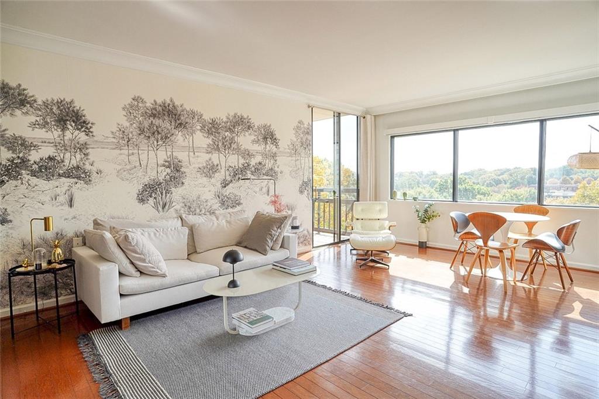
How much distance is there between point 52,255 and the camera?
2922 millimetres

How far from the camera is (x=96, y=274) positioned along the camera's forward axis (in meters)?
2.64

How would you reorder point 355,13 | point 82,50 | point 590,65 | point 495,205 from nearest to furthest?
point 355,13
point 82,50
point 590,65
point 495,205

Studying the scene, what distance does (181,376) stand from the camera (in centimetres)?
212

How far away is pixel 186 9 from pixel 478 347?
11.7ft

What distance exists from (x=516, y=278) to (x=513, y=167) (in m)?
2.01

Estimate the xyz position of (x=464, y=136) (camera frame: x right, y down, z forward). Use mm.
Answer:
(2934, -1116, 5723)

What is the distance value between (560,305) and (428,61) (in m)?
3.03

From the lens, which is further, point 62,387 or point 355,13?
point 355,13

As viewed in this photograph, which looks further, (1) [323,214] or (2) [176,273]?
(1) [323,214]

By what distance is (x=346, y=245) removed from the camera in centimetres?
622

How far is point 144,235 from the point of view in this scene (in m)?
3.35

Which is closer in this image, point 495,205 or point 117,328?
point 117,328

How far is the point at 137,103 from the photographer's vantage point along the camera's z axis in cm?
371

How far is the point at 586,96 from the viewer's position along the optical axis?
4.46 metres

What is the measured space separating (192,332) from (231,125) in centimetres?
285

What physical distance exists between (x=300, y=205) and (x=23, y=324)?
3775 millimetres

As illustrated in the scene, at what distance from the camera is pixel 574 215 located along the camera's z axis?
15.1 ft

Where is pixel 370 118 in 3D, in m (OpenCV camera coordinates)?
(1.47, -1.67, 6.66)

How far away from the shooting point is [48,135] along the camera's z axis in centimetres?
317

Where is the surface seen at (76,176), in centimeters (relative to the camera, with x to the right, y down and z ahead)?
(-231, -23, 335)

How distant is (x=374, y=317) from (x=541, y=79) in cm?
428

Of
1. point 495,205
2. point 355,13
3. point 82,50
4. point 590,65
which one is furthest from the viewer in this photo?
point 495,205
